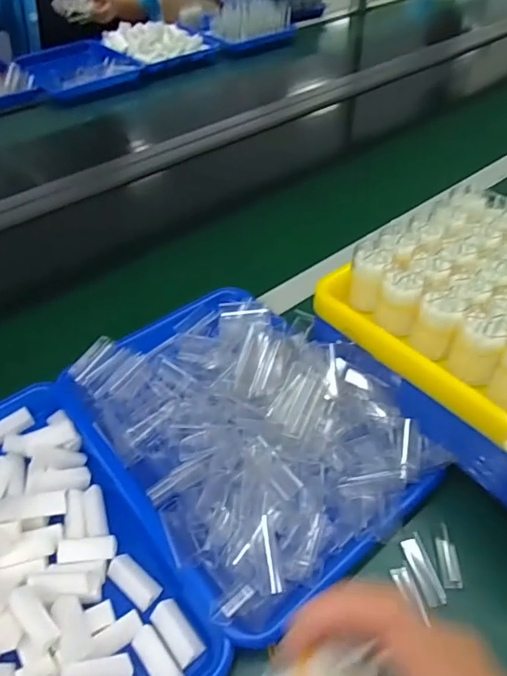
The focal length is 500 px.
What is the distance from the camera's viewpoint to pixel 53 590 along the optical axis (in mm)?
377

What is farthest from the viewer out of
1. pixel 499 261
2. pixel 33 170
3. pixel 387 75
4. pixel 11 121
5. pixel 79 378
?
pixel 387 75

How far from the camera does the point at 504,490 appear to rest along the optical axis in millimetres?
406

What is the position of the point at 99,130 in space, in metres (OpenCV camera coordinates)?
(-0.451, -0.608, 1.451)

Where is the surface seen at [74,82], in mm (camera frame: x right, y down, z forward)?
(-430, -613, 1187)

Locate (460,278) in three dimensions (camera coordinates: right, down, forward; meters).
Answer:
(0.187, -0.054, 0.447)

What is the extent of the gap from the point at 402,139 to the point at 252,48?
556mm

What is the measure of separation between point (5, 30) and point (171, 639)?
5.721 ft

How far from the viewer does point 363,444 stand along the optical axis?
1.472ft

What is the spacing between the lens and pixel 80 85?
1.19 meters

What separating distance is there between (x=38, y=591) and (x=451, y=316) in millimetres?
391

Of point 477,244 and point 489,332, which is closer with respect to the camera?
point 489,332

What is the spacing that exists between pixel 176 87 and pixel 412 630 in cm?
151.1

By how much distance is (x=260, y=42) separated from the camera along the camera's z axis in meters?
1.42

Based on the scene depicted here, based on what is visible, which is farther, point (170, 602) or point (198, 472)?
point (198, 472)

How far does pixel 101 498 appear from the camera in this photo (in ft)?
1.46

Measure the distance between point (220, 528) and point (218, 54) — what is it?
1.39 m

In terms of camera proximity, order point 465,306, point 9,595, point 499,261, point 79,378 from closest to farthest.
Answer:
1. point 9,595
2. point 465,306
3. point 499,261
4. point 79,378

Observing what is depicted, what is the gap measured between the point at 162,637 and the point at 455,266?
0.40m

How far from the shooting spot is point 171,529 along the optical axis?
0.41 metres

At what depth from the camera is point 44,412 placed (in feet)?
1.67

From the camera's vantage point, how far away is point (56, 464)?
1.529 feet

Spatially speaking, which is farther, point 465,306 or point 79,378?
point 79,378
